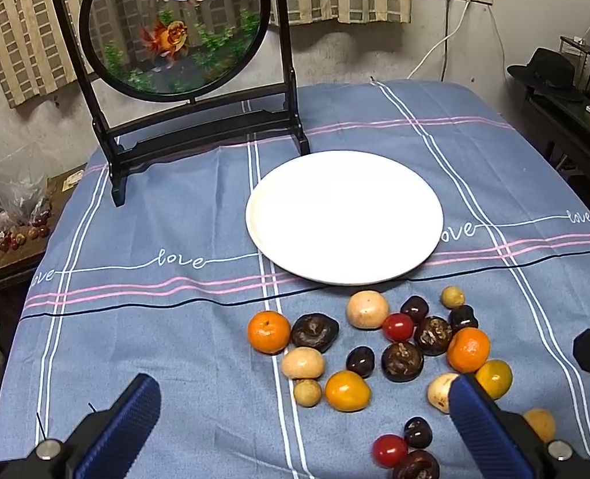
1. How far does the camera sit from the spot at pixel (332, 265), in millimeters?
427 millimeters
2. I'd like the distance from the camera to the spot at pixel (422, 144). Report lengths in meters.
0.584 meters
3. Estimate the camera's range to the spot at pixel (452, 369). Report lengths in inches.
12.7 inches
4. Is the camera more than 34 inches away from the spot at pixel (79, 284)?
no
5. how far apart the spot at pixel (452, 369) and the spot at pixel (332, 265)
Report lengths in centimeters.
18.6 centimeters
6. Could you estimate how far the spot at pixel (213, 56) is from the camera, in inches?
20.5 inches
